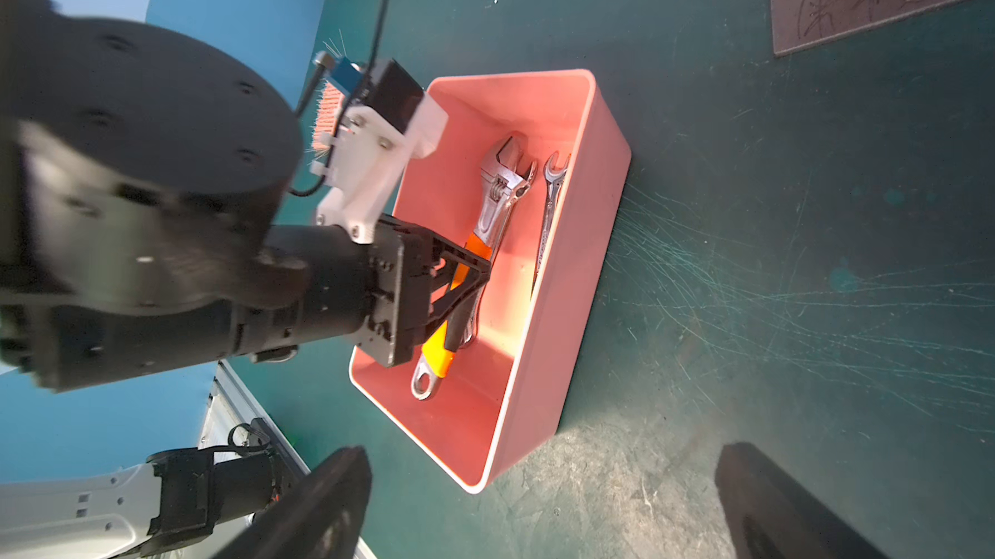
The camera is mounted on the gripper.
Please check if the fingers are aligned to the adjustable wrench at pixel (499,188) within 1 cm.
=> no
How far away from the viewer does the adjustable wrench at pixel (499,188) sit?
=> 32.6 cm or so.
